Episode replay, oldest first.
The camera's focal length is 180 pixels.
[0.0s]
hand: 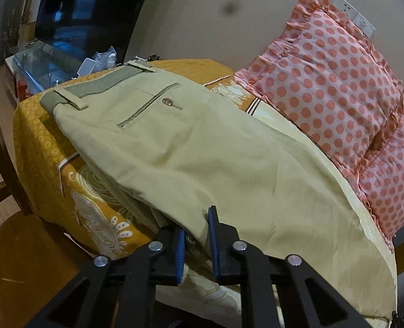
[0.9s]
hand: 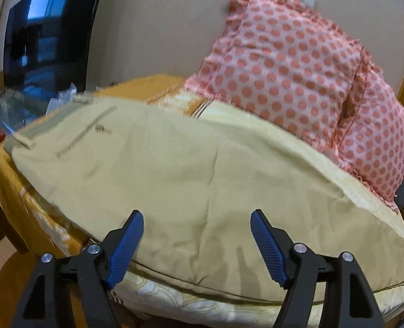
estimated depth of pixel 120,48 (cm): 59.2
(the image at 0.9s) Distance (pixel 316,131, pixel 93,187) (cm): 53.8
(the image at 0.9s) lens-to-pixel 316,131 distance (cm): 43.9
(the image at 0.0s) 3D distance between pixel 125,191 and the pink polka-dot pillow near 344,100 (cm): 56.4
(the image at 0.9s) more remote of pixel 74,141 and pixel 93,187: pixel 74,141
